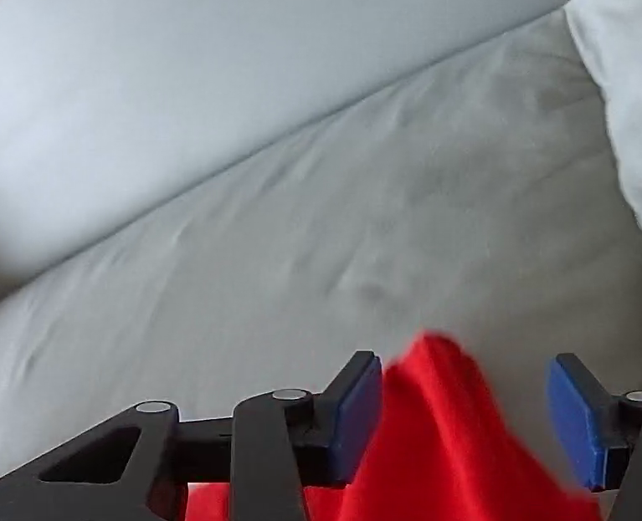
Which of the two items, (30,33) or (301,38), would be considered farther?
(30,33)

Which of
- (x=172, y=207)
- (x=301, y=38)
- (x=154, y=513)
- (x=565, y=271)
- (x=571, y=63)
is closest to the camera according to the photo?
(x=154, y=513)

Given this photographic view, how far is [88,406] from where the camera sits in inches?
16.00

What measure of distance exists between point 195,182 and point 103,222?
0.130 metres

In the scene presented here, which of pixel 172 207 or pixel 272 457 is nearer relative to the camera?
pixel 272 457

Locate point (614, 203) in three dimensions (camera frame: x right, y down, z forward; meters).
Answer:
(0.124, -0.024, 0.245)

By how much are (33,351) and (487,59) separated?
1.460 ft

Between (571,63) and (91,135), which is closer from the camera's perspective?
(571,63)

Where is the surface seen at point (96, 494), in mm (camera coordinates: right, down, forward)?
(-30, 29, 72)

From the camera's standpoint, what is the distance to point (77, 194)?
1.905ft

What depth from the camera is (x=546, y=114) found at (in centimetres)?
28.6

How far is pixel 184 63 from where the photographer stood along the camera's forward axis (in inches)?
18.15

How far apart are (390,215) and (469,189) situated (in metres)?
0.044

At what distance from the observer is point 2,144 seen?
58.8cm

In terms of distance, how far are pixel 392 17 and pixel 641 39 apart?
18.7 centimetres

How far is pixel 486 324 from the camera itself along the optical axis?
0.801 feet

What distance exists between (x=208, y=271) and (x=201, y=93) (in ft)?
0.510

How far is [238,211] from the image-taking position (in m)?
0.411

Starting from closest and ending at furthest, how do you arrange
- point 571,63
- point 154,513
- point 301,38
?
point 154,513, point 571,63, point 301,38

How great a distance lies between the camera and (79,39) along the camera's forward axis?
48.7 centimetres

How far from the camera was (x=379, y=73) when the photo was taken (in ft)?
1.342

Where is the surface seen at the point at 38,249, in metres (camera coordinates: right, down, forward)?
(-0.319, -0.009, 0.650)

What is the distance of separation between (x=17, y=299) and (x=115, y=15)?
338 millimetres
